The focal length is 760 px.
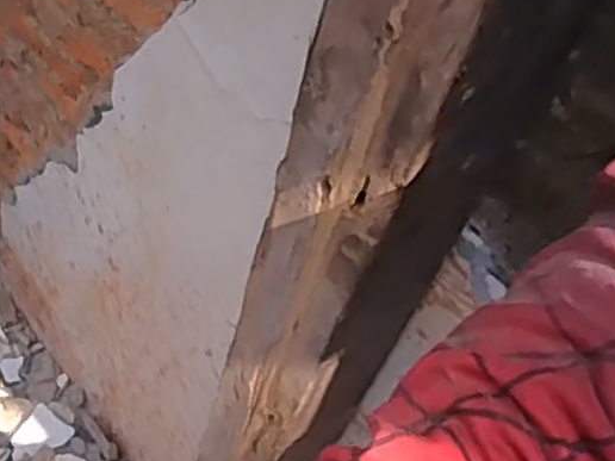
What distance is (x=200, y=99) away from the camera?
0.740 m

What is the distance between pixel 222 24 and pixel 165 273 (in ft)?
1.284

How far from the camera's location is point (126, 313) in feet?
3.624

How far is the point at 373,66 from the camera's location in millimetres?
394

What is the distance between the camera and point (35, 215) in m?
1.222

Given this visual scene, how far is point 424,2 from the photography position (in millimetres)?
359

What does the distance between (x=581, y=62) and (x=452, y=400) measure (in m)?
0.286

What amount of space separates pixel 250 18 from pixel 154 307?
51.0 centimetres

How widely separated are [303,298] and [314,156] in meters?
0.116

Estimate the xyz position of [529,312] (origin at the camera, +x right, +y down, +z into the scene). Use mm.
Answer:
(73, 29, 298)

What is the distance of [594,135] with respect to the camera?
0.518 meters

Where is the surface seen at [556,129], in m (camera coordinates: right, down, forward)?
(0.143, -0.062, 0.527)

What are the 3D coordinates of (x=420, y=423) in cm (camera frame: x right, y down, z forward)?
(3.5, 6.8, 28.6)

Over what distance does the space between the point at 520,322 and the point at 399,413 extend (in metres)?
0.053

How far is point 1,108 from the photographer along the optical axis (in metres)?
1.179

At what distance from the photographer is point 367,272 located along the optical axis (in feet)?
1.597

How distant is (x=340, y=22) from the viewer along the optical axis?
0.393 metres
